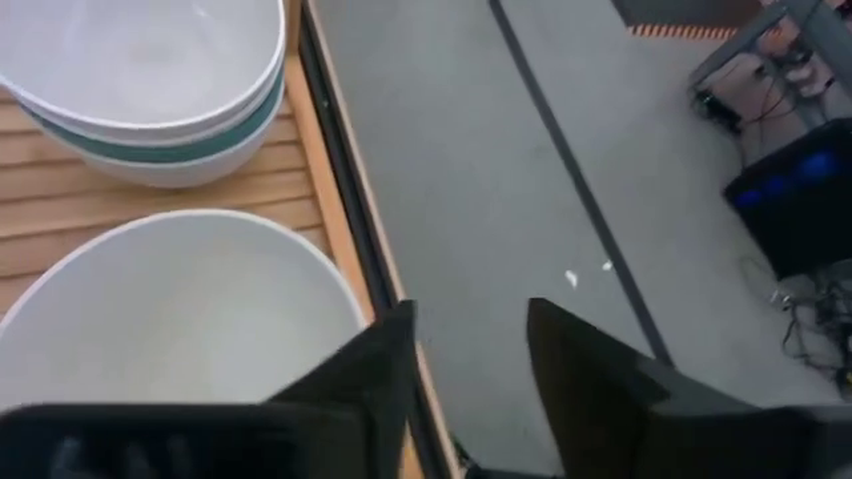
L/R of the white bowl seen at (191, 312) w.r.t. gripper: Left.
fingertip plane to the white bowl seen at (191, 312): 4 inches.
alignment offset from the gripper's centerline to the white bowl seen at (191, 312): Left: 5 inches, down: 2 inches.
